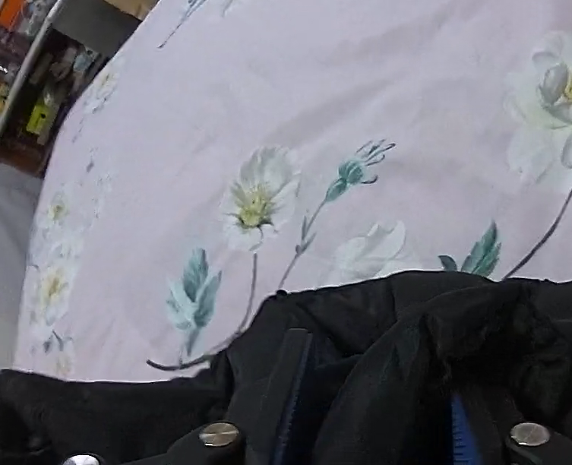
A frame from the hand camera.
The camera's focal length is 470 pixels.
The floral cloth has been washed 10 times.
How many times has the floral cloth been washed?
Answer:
10 times
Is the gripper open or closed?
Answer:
Can't tell; no jaws clearly visible
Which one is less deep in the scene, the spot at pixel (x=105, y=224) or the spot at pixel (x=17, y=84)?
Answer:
The spot at pixel (x=105, y=224)
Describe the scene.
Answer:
A black fabric item with round metal snaps or studs lies across the bottom of the view, on a pale pink cloth printed with white flowers and green leaves. In the upper left corner, beyond the cloth's edge, there is a dark area with some colourful items.
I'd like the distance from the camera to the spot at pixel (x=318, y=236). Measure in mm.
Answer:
324 mm
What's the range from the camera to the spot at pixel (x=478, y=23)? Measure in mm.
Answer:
262 mm
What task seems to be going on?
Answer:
Possibly handling a black garment or bag
